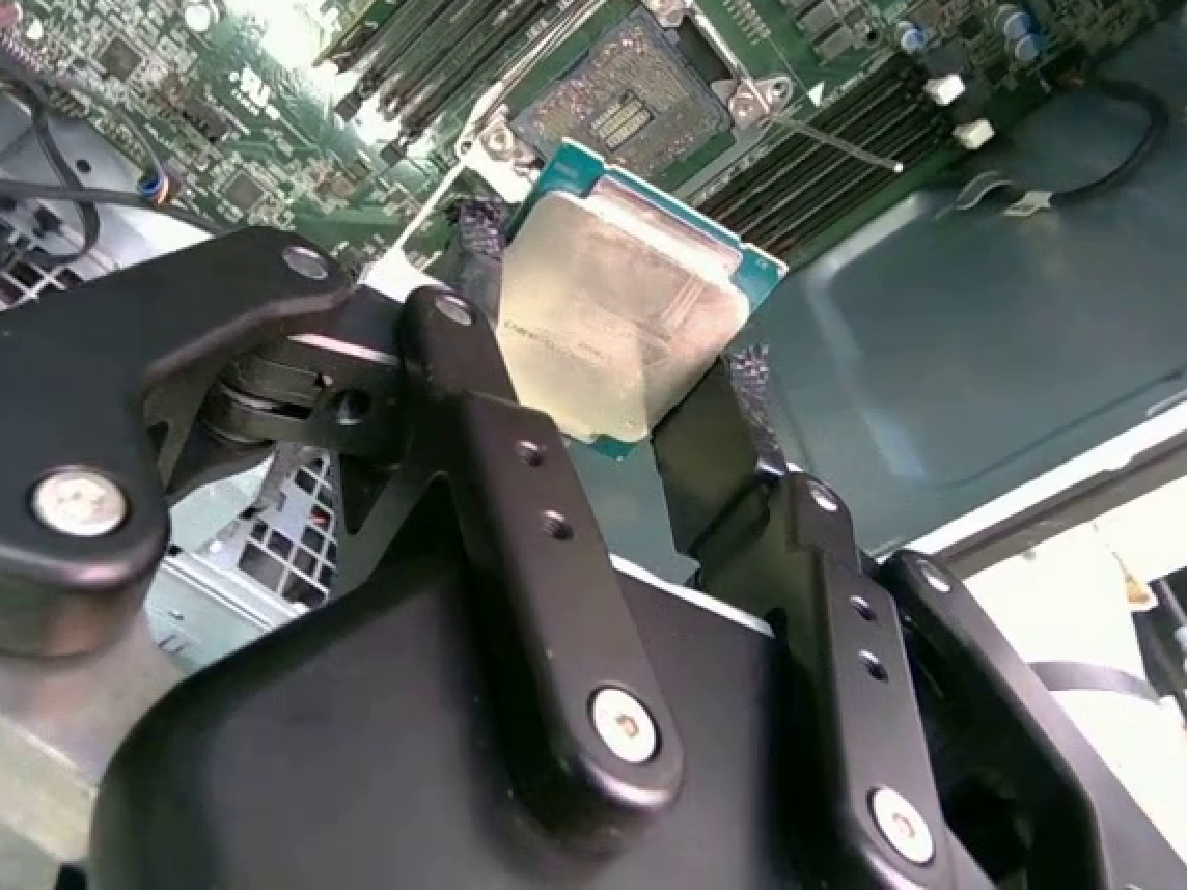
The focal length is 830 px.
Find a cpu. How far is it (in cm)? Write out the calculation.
Position in the image: (619, 310)
Edge pixels: (504, 247), (706, 366)
Apparent size = sqrt((706 - 504)^2 + (366 - 247)^2) = 234 px
Physical size: about 4.2 cm
Distance from the camera = focal length * physical size / apparent size = 830 * 4.2 / 234 = 14.9 cm
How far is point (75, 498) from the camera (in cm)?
6.1
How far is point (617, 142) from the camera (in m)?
0.289
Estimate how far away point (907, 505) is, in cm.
21.2
